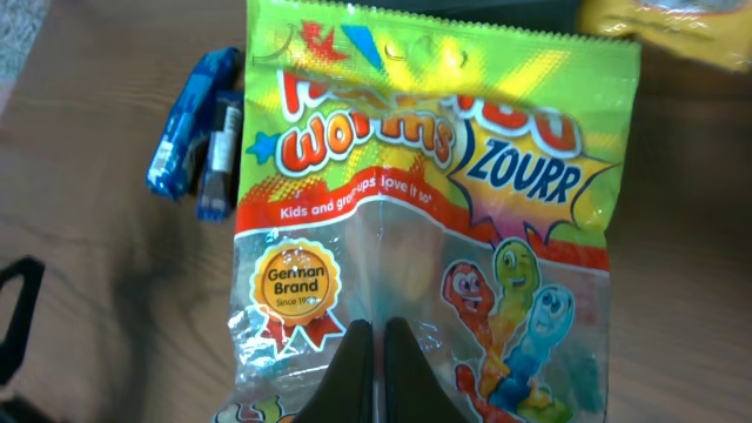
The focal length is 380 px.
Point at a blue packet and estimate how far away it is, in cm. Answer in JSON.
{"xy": [170, 172], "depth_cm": 39.2}
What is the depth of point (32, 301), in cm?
28.0
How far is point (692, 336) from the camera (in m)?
0.220
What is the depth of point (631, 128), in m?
0.259
